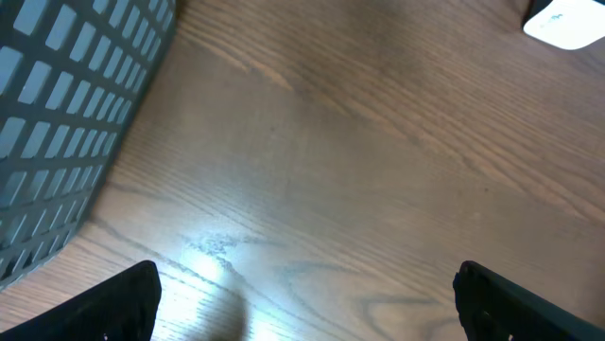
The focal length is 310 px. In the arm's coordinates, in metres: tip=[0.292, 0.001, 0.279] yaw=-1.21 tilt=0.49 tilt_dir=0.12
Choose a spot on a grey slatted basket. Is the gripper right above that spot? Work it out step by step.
Grey slatted basket: pixel (85, 46)
Spot straight below the gripper: (274, 201)
Gap right in the picture ≈ -0.137 m
Gap up in the picture ≈ 0.121 m
Picture right, in the arm's axes = (cos(yaw), sin(yaw)) = (cos(-1.21), sin(-1.21)) = (0.353, -0.936)
Picture up, in the arm's axes = (-sin(yaw), cos(yaw)) = (0.936, 0.353)
Move = gap right × picture right + gap up × picture up = -0.137 × (0.353, -0.936) + 0.121 × (0.936, 0.353) = (0.065, 0.171) m
Goal = tip + move = (0.292, 0.001) + (0.065, 0.171) = (0.357, 0.172) m
Distance to move = √(0.065² + 0.171²) = 0.183 m
Lined up (within 0.02 m)? 0.183 ≥ 0.02, so no
